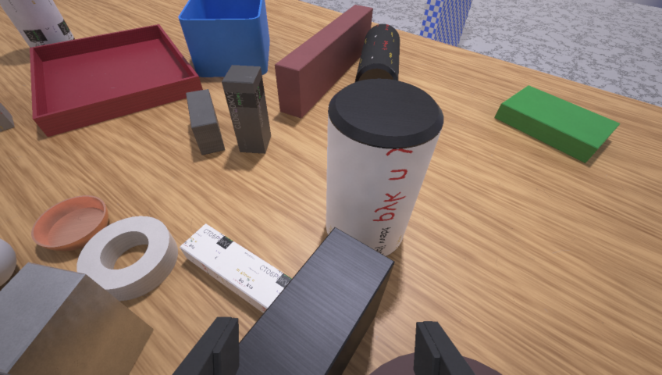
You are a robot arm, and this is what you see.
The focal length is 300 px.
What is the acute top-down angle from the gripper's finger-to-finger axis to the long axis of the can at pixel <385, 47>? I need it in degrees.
about 81 degrees

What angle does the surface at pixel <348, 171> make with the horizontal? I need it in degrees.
about 90 degrees

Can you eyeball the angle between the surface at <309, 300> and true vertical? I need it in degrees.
about 90 degrees

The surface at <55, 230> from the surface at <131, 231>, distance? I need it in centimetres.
about 7.5 centimetres

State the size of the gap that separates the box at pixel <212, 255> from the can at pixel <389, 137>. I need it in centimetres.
about 4.5 centimetres

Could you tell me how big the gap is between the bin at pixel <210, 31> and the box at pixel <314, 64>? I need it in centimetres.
about 7.0 centimetres

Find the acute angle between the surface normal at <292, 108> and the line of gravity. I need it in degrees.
about 90 degrees

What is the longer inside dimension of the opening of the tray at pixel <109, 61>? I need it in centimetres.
about 19.3 centimetres

